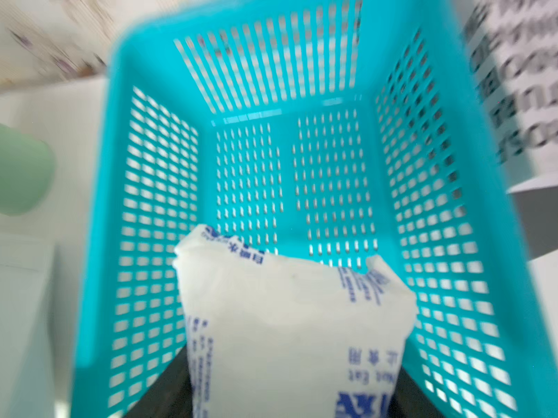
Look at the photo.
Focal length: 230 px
real distance pixel 412,20 to pixel 305,256	0.21 m
range pixel 27,106 to pixel 330,108	0.45 m
closer to camera (pixel 330,108 vs pixel 412,20)	pixel 412,20
pixel 305,256 camera depth	0.24 m
pixel 126,273 or pixel 473,171 in front	pixel 473,171
pixel 529,369 depth (from camera)	0.11 m
pixel 27,106 depth from viewpoint	0.36 m
